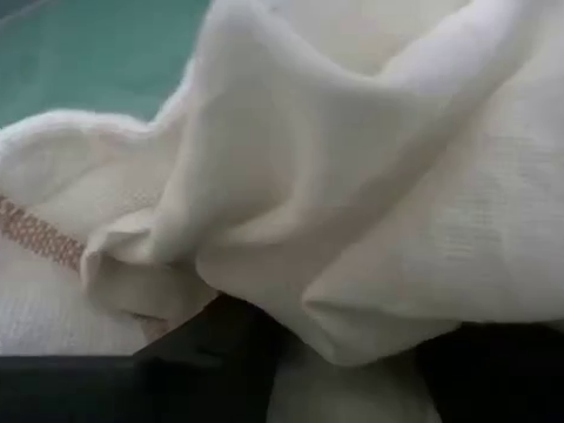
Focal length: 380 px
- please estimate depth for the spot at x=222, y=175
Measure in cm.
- 6.9 centimetres
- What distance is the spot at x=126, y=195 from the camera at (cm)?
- 9.0 centimetres
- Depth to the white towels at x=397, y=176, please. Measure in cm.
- 6.0 centimetres
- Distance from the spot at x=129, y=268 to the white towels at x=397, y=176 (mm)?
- 64 millimetres
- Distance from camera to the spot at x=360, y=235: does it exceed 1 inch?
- yes
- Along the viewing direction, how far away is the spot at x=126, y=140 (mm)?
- 91 millimetres
